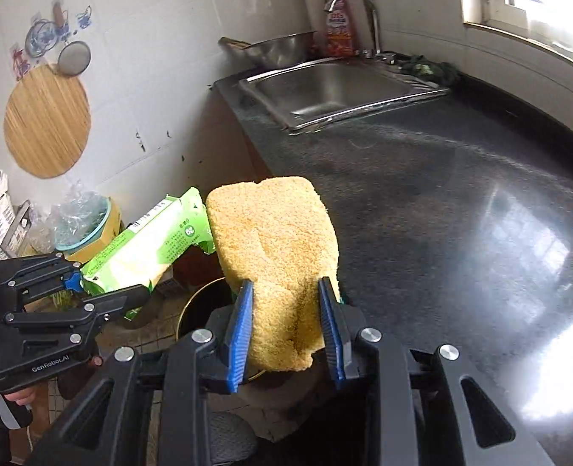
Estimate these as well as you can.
camera range to the black counter at (433, 199) - 25 centimetres.
the yellow sponge at (276, 250) distance from lens - 13 centimetres.
depth offset the metal bowl at (281, 46) relative to the surface at (468, 160) - 39 centimetres.
the surface at (260, 306) z-depth - 11 centimetres.
camera range gap the surface at (298, 65) over the bin at (204, 306) - 16 centimetres.
the carton at (149, 242) depth (from camera) - 18 centimetres.
